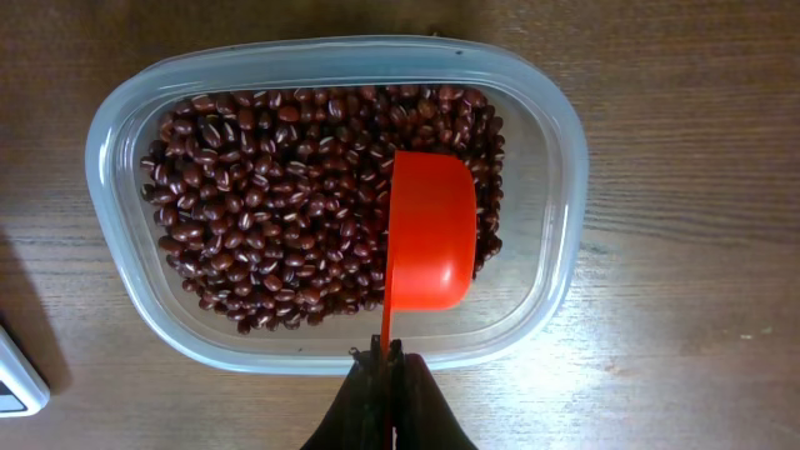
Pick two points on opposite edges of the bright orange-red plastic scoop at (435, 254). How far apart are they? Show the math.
True size ≈ 2.8 cm
Opposite edges: (388, 251), (474, 257)
Size in the image = sqrt((474 - 388)^2 + (257 - 251)^2) = 86 px
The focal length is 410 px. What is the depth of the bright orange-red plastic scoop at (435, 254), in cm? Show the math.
Depth = focal length * true size / size in the image = 410 * 2.8 / 86 = 13.3 cm
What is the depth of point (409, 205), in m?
0.12
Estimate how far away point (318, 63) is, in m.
0.12
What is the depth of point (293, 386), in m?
0.27
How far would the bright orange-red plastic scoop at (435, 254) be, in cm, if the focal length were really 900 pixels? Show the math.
Depth = focal length * true size / size in the image = 900 * 2.8 / 86 = 29.3 cm
